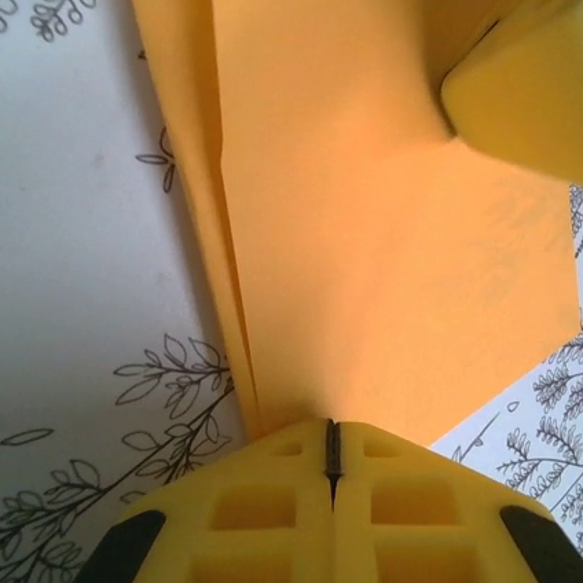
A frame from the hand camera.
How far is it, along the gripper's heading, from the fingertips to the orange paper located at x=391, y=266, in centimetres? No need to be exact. 2 centimetres
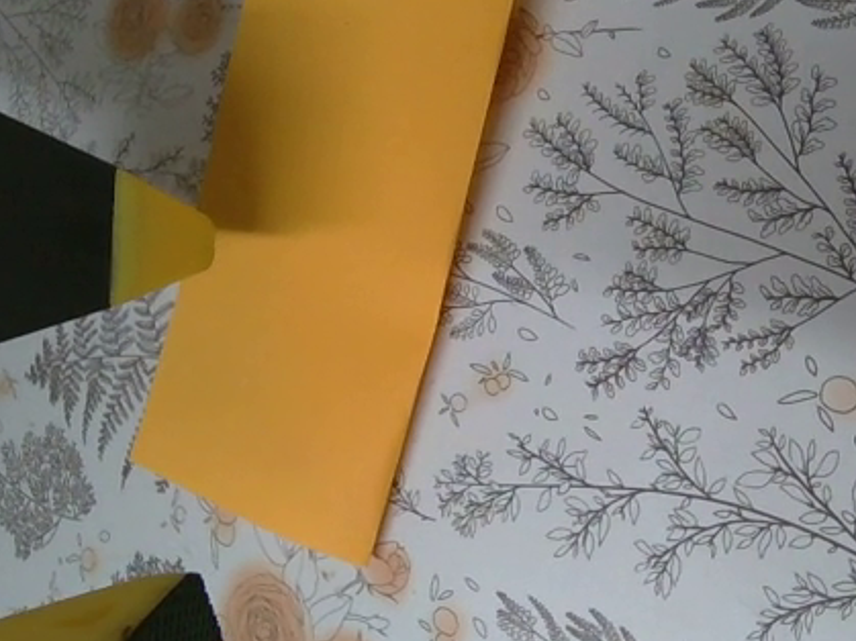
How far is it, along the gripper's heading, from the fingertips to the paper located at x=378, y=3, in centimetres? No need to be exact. 20 centimetres
